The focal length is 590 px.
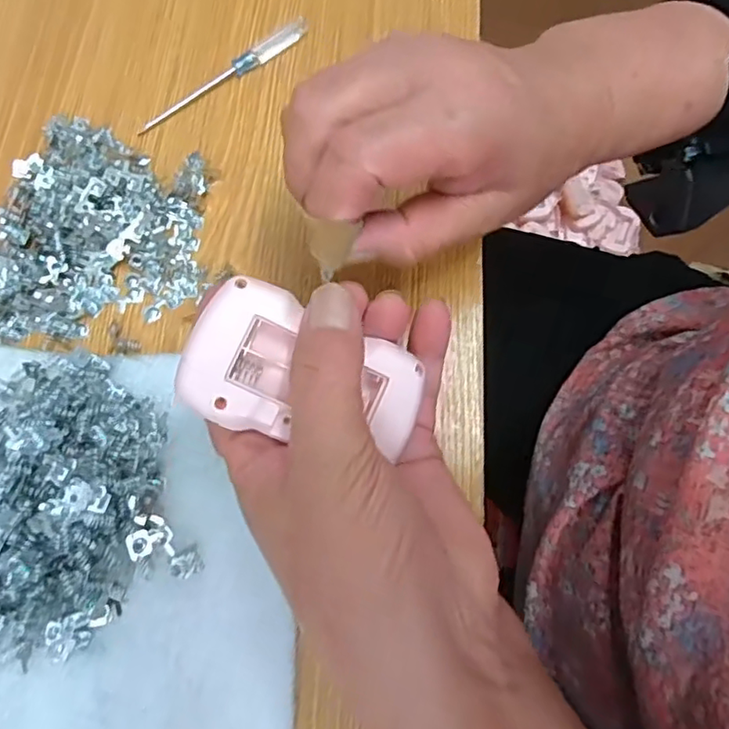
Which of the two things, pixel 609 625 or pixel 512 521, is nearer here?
pixel 609 625

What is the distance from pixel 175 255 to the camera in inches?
11.75

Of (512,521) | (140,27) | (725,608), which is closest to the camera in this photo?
(725,608)

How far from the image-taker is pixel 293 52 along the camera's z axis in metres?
0.34

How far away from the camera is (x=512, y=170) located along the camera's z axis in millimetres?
199

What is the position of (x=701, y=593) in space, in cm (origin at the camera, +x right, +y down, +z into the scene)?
(13.0, 8.7, 25.6)

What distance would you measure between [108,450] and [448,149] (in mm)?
188

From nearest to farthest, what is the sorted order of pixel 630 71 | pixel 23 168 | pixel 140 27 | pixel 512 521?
pixel 630 71 → pixel 23 168 → pixel 140 27 → pixel 512 521

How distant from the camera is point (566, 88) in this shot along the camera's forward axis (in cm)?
21.1

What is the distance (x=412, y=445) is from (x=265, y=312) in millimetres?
79

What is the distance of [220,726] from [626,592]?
18.7cm

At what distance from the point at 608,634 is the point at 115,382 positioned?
0.858 ft

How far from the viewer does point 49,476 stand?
9.59 inches

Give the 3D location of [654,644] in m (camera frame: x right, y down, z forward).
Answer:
(0.115, 0.111, 0.267)

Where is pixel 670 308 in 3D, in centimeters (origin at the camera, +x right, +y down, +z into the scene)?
(19.8, -4.0, 40.1)

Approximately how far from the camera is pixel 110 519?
24.9 cm

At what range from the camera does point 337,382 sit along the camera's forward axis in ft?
0.61

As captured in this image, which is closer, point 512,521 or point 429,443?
point 429,443

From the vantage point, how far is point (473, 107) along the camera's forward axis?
0.18m

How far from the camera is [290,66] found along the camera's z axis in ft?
1.10

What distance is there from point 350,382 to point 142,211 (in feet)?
0.58

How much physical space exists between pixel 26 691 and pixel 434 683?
178 mm

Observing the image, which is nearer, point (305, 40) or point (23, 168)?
point (23, 168)
